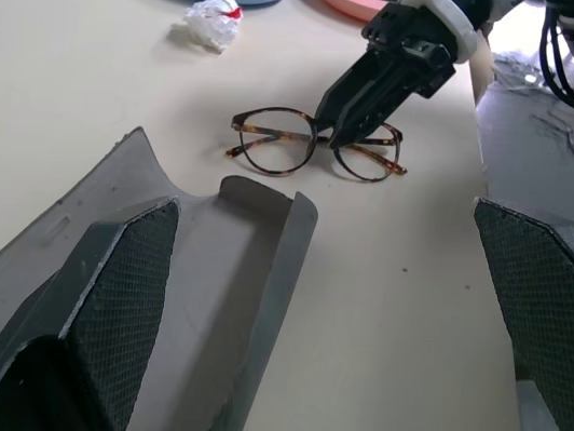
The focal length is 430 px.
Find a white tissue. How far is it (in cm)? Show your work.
Pixel: (214, 17)
Endpoints: (191, 35), (241, 12)
Size in pixels = √((241 − 191)² + (35 − 12)²) = 55 px
Real size ≈ 5.3 cm
Depth = focal length × real size / size in pixels = 430 × 5.3 / 55 = 41.4 cm
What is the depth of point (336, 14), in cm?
52.0
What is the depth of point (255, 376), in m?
0.163
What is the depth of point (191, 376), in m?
0.177
